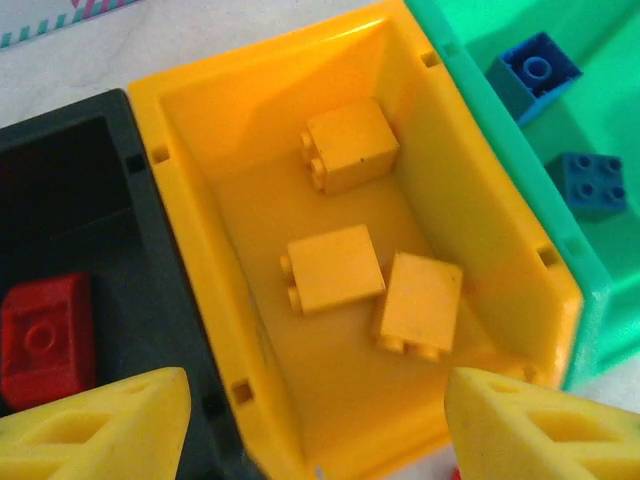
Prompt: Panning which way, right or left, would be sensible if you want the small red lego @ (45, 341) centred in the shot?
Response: left

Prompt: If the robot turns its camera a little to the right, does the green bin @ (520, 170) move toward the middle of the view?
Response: yes

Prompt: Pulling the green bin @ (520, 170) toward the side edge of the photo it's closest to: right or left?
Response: right

